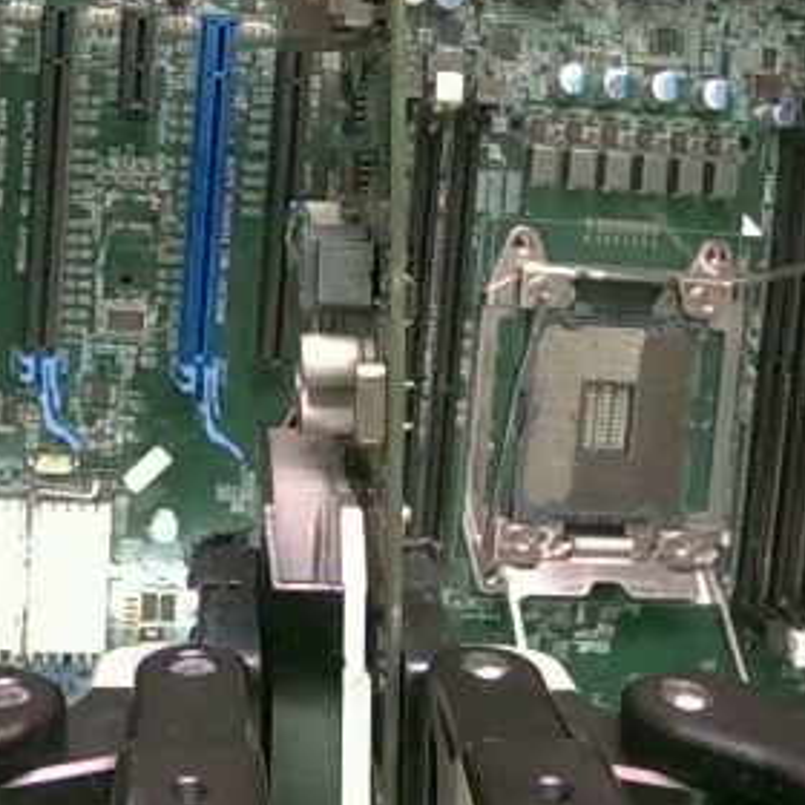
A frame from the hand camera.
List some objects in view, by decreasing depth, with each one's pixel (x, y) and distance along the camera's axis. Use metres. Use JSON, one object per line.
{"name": "black RAM slot", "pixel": [455, 153], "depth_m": 0.304}
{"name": "black RAM slot", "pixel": [288, 99], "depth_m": 0.299}
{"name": "blue PCIe slot", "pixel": [196, 366], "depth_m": 0.295}
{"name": "black RAM slot", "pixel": [136, 58], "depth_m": 0.292}
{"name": "black RAM slot", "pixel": [56, 56], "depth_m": 0.292}

